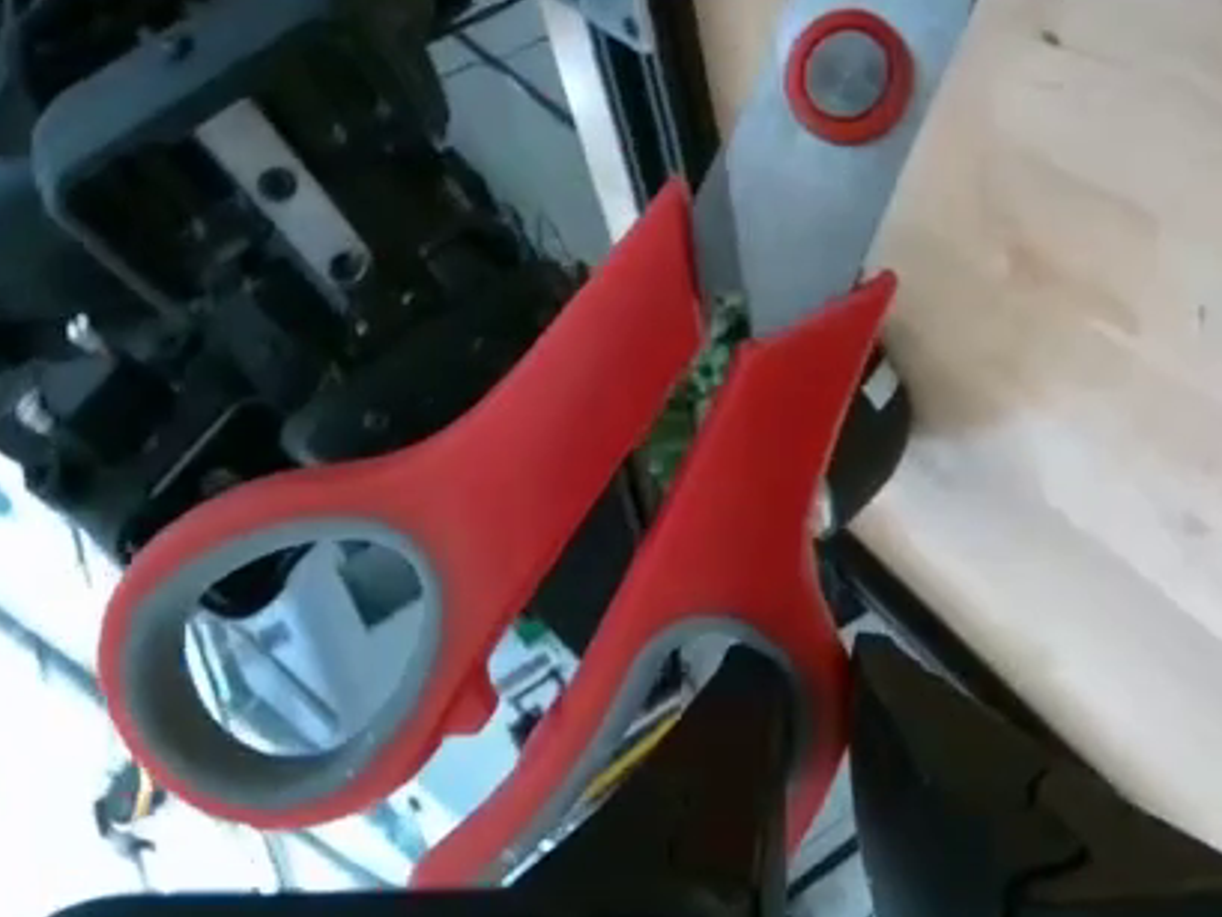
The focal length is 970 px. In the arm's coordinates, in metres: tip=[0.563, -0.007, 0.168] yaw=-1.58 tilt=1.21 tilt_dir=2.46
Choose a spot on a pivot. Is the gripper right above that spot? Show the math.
Pivot: at (847, 67)
Going straight down, the gripper lands: right of the picture
Offset right in the picture ≈ -0.049 m
Offset up in the picture ≈ 0.030 m
Picture right, in the arm's axes = (cos(yaw), sin(yaw)) = (cos(-1.58), sin(-1.58)) = (-0.009, -1.000)
Picture up, in the arm's axes = (-sin(yaw), cos(yaw)) = (1.000, -0.009)
Move = offset right × picture right + offset up × picture up = -0.049 × (-0.009, -1.000) + 0.030 × (1.000, -0.009) = (0.030, 0.049) m
Goal = tip + move = (0.563, -0.007) + (0.030, 0.049) = (0.593, 0.042) m
Distance to move = √(0.030² + 0.049²) = 0.057 m
Lined up (within 0.02 m)? 0.057 ≥ 0.02, so no
